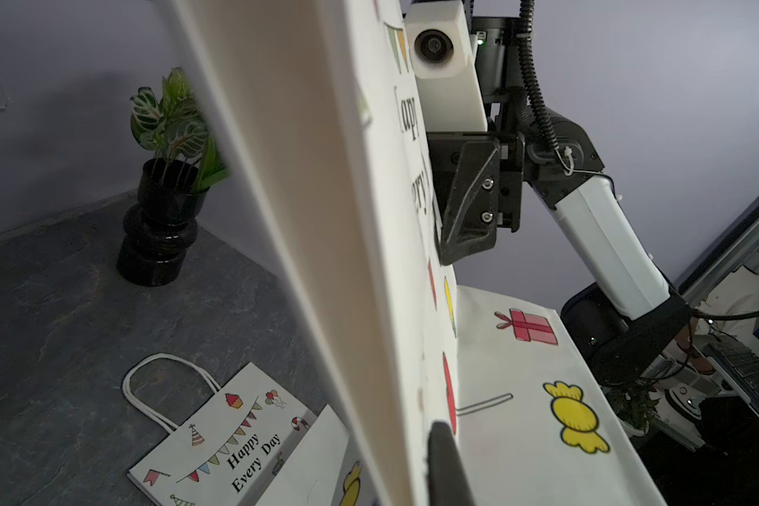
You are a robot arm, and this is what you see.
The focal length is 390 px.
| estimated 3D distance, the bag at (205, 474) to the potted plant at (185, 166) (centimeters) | 40.5 |
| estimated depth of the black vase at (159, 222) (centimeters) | 59.4 |
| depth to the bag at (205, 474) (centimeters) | 47.0 |
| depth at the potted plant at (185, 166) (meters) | 0.605 |
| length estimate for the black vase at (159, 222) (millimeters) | 196 |
